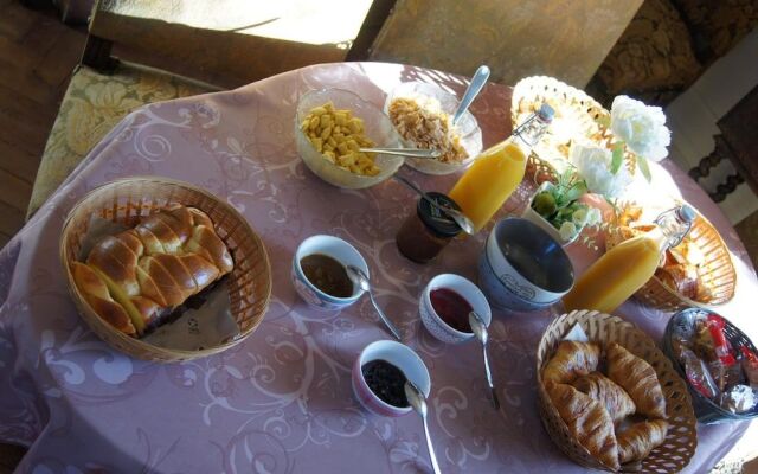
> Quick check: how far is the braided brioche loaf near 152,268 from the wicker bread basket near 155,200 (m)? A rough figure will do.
0.1 meters
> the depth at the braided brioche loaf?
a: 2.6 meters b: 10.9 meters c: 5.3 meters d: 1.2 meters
d
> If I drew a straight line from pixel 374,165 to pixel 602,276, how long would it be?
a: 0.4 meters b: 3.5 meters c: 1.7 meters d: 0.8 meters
a
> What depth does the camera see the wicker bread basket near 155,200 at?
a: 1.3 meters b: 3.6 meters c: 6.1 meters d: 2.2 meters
a
